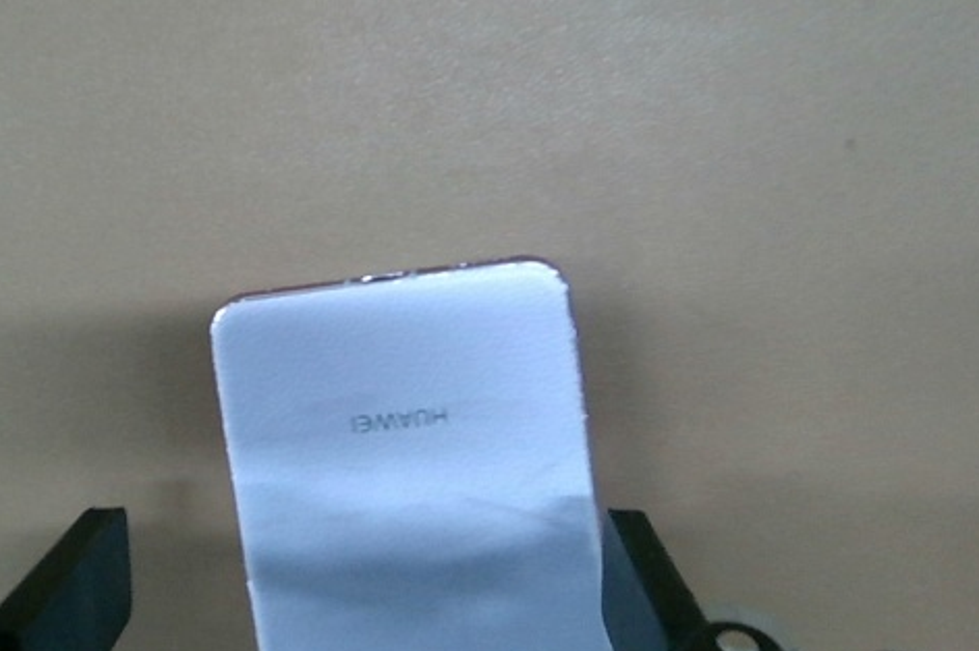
end effector centering move for the lilac phone located at column 407, row 475:
Right 0.3 in, then up 0.4 in.
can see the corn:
No.
